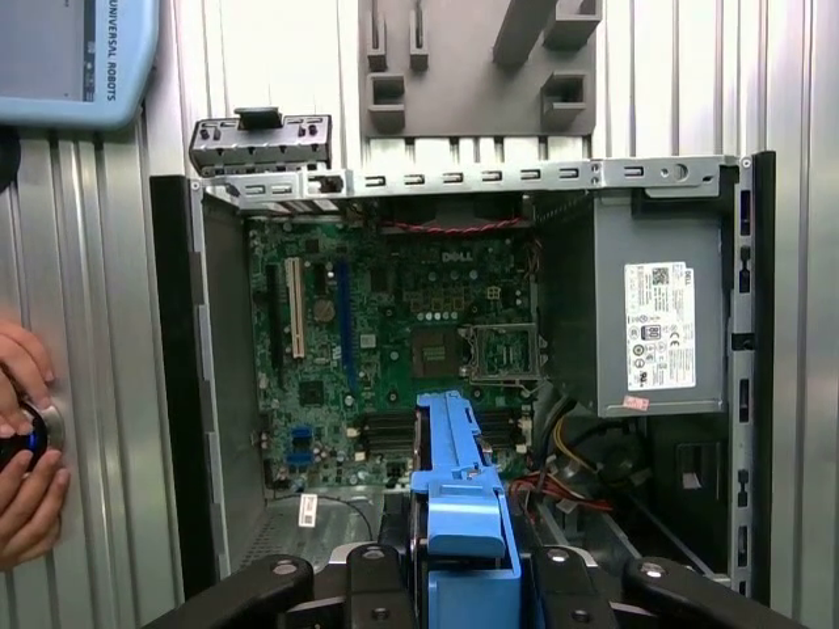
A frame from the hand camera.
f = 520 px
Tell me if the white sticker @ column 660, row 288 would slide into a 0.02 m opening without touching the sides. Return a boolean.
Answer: False
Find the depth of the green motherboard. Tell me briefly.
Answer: About 0.453 m from the camera.
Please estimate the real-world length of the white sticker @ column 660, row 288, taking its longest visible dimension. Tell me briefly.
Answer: around 0.076 m
